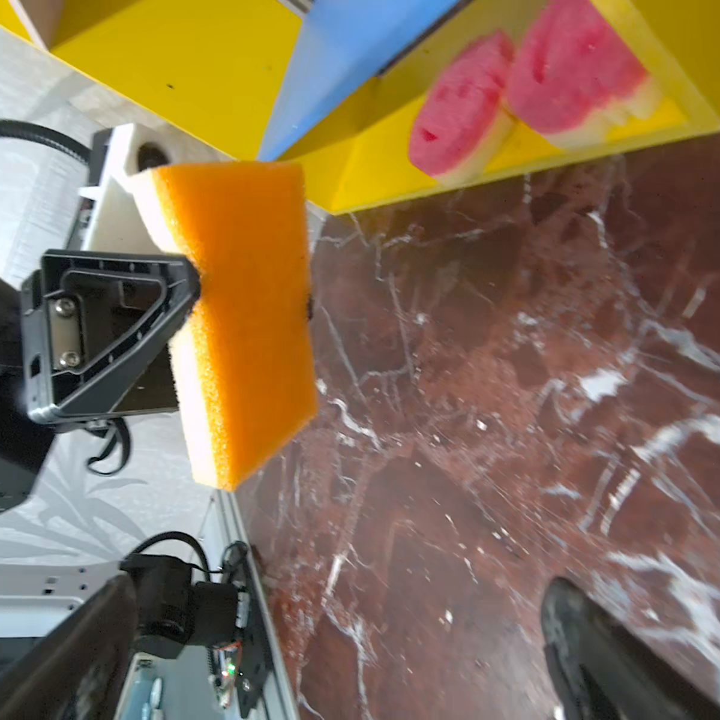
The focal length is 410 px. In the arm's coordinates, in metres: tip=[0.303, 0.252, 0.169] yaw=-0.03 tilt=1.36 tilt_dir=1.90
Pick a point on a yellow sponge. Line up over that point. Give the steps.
Yellow sponge: pixel (222, 213)
Going straight down, the gripper lands at: (673, 641)
Offset right in the picture ≈ -0.002 m
Offset up in the picture ≈ 0.116 m
Picture right, in the arm's axes = (cos(yaw), sin(yaw)) = (cos(-0.03), sin(-0.03)) = (1.000, -0.030)
Picture up, in the arm's axes = (-sin(yaw), cos(yaw)) = (0.030, 1.000)
Move = offset right × picture right + offset up × picture up = -0.002 × (1.000, -0.030) + 0.116 × (0.030, 1.000) = (0.001, 0.116) m
New position = tip + move = (0.303, 0.252) + (0.001, 0.116) = (0.304, 0.368) m
Distance to move = √(0.001² + 0.116²) = 0.116 m
Lined up to begin with (within 0.02 m)? 0.116 ≥ 0.02, so no
